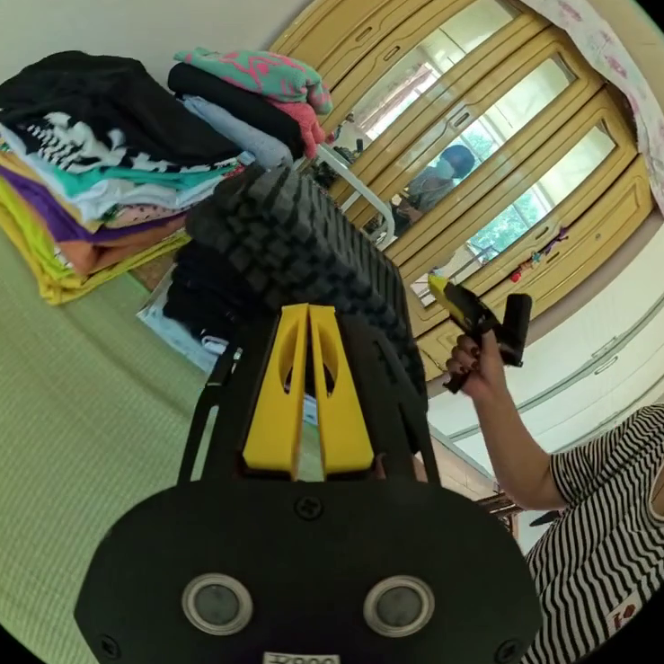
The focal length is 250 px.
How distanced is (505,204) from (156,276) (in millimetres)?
1580

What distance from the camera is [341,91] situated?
0.900 metres

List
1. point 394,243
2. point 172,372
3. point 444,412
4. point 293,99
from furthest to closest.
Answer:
1. point 444,412
2. point 394,243
3. point 293,99
4. point 172,372

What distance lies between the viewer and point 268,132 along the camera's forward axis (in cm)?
63.3

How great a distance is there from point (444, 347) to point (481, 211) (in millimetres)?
957

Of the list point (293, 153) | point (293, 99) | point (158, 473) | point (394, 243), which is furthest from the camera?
point (394, 243)

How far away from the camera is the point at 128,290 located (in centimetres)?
37.0

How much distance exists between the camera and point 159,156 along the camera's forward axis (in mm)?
238

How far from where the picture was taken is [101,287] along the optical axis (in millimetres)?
330

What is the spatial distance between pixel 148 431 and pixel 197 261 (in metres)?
0.265

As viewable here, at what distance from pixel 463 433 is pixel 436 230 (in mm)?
2118

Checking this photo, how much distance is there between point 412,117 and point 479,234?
749 mm

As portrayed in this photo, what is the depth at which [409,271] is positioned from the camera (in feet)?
4.811

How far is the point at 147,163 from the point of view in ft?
0.786

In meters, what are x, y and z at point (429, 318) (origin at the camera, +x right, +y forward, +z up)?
(0.650, 1.611, 0.084)

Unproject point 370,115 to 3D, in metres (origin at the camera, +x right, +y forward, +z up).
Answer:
(0.232, 1.024, 1.128)

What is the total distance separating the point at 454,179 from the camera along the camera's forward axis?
3.750ft

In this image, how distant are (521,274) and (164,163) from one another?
1730 mm

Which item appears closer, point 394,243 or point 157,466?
point 157,466

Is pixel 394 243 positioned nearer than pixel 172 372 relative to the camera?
No

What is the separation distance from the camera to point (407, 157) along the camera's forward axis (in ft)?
3.514

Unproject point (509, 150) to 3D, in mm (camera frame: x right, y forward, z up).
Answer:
(952, 913, 907)

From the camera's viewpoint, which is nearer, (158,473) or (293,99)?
(158,473)
